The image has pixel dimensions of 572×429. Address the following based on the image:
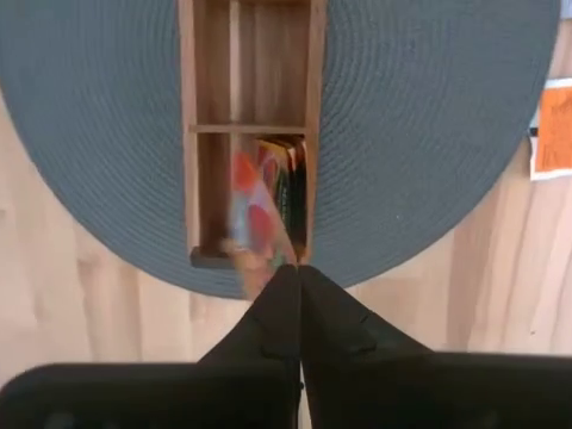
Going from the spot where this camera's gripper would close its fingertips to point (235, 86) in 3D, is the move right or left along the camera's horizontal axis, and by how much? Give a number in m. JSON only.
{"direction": "left", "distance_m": 0.037}

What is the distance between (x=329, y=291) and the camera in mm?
87

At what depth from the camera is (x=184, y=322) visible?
0.32 metres

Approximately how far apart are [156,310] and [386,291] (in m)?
0.19

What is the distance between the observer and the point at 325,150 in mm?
276

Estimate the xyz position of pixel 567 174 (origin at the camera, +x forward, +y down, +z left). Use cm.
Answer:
(28.2, -2.8, -19.7)

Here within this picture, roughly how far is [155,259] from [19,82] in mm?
160

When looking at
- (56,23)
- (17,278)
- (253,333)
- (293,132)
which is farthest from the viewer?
(17,278)

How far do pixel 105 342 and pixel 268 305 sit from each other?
30.9 cm

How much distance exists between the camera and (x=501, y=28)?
25.1 cm

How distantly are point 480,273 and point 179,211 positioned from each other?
23.7 centimetres

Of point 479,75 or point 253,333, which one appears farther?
point 479,75

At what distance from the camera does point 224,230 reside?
27.9cm

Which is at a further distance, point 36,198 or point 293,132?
point 36,198

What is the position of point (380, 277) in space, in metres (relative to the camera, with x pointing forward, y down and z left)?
(0.307, 0.049, -0.073)

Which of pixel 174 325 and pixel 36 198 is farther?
pixel 174 325

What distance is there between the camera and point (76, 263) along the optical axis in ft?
1.00

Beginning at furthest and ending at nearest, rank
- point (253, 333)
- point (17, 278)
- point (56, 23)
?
point (17, 278) → point (56, 23) → point (253, 333)

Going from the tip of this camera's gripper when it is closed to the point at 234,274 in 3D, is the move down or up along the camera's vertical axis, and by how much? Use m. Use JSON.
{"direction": "down", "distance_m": 0.028}

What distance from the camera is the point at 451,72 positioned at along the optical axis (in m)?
0.26

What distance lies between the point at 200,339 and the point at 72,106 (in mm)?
209

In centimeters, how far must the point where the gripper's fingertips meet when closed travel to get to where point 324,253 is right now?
19.2

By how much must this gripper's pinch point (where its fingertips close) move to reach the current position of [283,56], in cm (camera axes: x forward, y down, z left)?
(14.2, -12.2, 0.5)

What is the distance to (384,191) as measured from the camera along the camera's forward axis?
284mm

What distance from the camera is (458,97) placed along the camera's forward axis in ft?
0.87

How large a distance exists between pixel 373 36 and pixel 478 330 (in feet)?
0.79

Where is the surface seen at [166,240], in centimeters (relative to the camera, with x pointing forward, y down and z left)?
(29.6, 2.0, 9.4)
